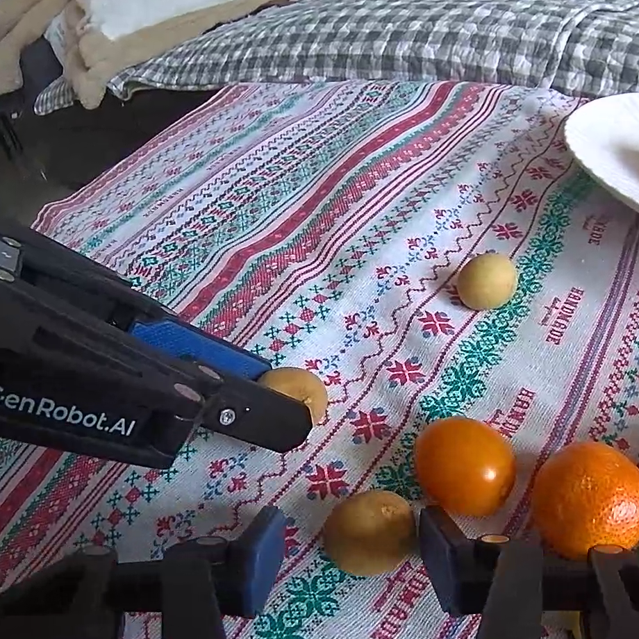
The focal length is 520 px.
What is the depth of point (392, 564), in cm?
15.1
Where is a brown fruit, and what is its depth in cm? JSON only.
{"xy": [369, 532], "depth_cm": 14.8}
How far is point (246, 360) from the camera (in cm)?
18.9
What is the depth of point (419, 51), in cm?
40.7
